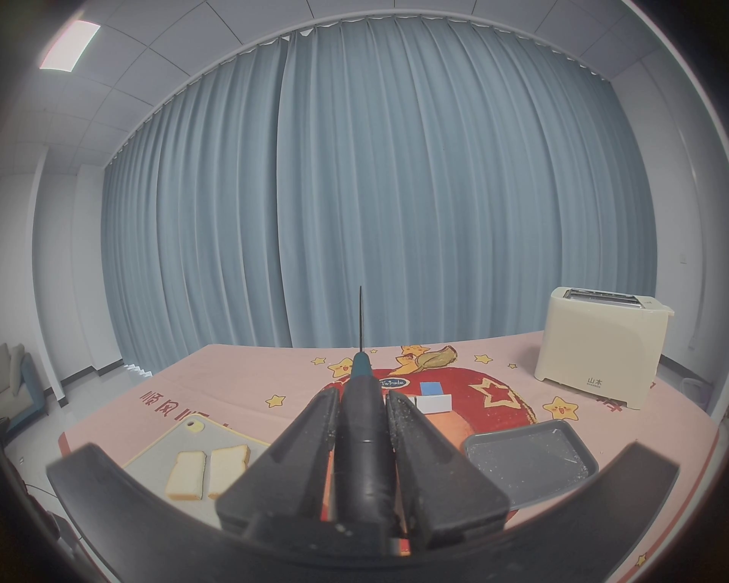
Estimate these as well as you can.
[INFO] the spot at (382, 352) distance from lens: 488 millimetres
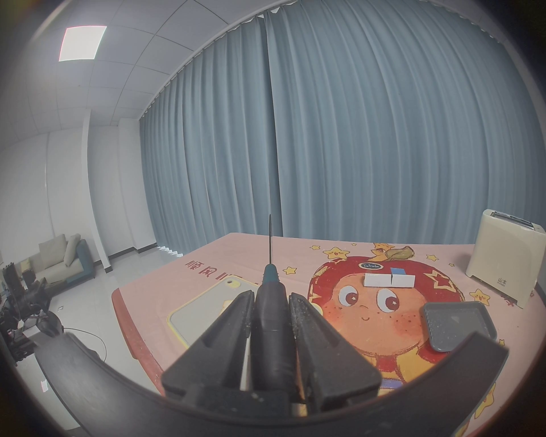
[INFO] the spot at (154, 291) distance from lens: 305 millimetres
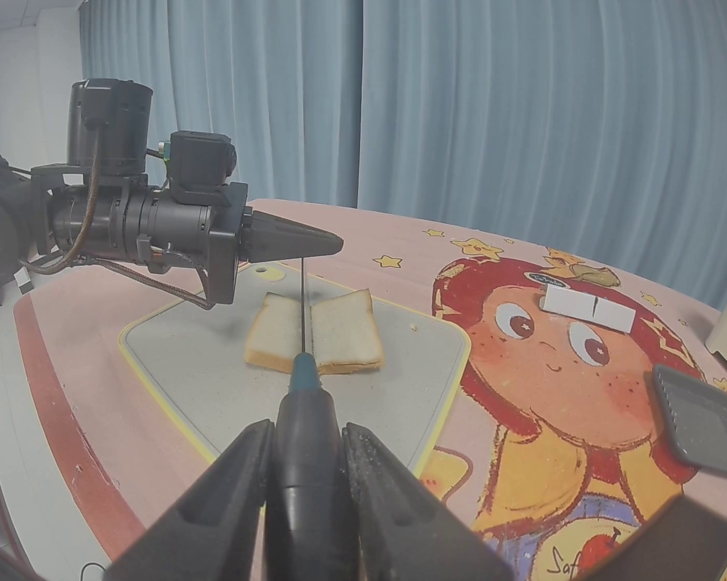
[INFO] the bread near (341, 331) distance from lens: 204 millimetres
